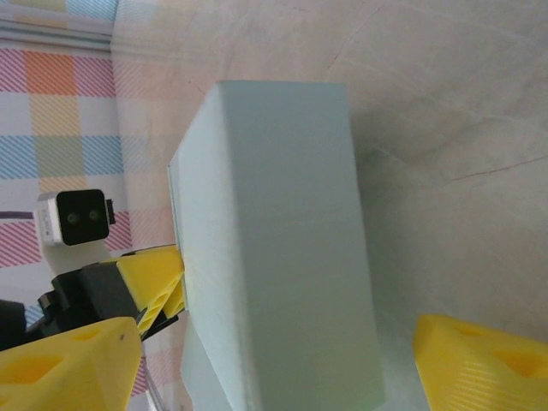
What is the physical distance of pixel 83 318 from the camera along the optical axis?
229 millimetres

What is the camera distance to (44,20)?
65.3cm

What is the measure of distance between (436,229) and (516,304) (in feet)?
0.095

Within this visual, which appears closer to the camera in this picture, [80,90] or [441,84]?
[441,84]

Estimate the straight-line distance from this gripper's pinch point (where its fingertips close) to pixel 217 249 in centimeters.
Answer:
2.9

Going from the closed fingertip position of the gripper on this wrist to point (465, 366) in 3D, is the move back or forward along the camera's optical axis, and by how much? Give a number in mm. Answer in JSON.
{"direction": "back", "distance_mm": 23}

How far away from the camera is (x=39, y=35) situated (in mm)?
676

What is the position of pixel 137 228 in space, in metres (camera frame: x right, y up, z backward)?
(-0.252, -0.041, -0.638)

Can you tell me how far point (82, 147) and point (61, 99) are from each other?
0.353 ft

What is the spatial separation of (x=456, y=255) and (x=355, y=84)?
7.2 centimetres

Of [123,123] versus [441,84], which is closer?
[441,84]

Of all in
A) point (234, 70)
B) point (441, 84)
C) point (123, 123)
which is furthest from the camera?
point (123, 123)

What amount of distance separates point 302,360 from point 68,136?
79.7 centimetres

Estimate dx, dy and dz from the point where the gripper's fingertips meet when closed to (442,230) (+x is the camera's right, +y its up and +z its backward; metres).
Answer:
(0.053, 0.028, -0.012)

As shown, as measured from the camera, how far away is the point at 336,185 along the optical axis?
0.089 meters

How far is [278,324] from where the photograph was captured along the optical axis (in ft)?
0.274

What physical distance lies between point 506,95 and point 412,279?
0.063 m

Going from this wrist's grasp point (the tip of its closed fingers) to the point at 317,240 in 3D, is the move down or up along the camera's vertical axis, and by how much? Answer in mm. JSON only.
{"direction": "up", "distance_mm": 26}

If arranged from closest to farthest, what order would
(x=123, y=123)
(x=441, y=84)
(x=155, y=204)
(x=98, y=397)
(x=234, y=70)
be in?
(x=98, y=397)
(x=441, y=84)
(x=234, y=70)
(x=155, y=204)
(x=123, y=123)

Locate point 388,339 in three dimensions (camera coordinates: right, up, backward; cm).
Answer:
(4.5, -5.1, -12.9)

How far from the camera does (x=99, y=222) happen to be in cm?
26.9

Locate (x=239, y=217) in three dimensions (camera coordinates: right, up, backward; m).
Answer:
(-0.007, -0.003, -0.082)

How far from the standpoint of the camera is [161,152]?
411mm

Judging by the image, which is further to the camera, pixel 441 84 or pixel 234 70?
pixel 234 70

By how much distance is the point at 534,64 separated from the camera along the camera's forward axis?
0.080 meters

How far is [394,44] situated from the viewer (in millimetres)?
112

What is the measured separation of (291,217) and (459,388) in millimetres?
53
